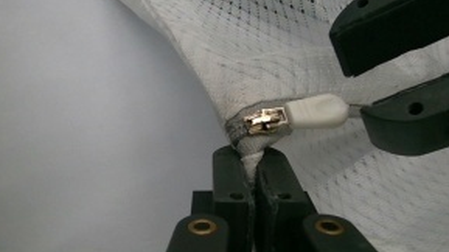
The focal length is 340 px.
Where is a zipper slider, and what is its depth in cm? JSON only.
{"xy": [264, 122], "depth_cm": 8.5}
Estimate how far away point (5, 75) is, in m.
0.186
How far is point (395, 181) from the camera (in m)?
0.159
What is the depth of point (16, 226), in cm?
13.3
